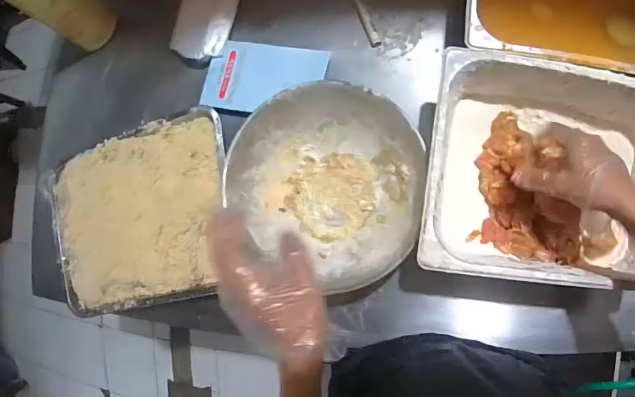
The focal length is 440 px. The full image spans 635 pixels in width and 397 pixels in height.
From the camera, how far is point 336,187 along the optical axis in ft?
2.112

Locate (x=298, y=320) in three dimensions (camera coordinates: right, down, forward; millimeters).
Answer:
(-20, 110, 393)

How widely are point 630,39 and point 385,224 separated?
483mm

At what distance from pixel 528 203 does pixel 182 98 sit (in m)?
0.561

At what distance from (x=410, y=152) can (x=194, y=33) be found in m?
0.425

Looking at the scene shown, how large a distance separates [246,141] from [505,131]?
1.143 ft

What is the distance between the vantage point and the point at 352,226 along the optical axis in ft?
2.067

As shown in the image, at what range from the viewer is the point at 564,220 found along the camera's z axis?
0.497 meters

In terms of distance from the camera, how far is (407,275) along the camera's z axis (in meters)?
0.617

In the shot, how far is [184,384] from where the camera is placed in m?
1.580

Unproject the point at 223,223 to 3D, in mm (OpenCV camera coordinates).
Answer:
(-90, 23, 408)

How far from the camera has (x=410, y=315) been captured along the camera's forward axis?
24.58 inches

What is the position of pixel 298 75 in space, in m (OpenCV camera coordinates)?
(-0.035, -0.189, 0.667)

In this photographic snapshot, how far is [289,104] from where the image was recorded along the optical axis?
58.7cm

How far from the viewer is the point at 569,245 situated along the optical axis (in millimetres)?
507

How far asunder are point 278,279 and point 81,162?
0.500 meters

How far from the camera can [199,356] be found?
5.225 ft
